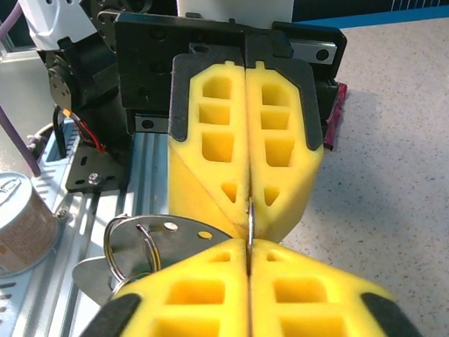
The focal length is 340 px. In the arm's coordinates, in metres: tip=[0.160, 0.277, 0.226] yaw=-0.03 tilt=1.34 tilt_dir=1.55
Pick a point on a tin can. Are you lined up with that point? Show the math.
Tin can: pixel (6, 223)
Where the gripper would land, going straight down: (248, 257)
Error right in the picture ≈ -0.209 m
Error up in the picture ≈ 0.122 m
Picture right, in the arm's axes = (cos(yaw), sin(yaw)) = (cos(-0.03), sin(-0.03)) = (1.000, -0.030)
Picture up, in the arm's axes = (-sin(yaw), cos(yaw)) = (0.030, 1.000)
Move = error right * picture right + error up * picture up = -0.209 * (1.000, -0.030) + 0.122 * (0.030, 1.000) = (-0.205, 0.128) m
Goal = tip + move = (0.160, 0.277) + (-0.205, 0.128) = (-0.045, 0.405) m
Distance to move = sqrt((-0.205)^2 + 0.128^2) = 0.242 m
Lined up (within 0.02 m)? 0.242 >= 0.02, so no
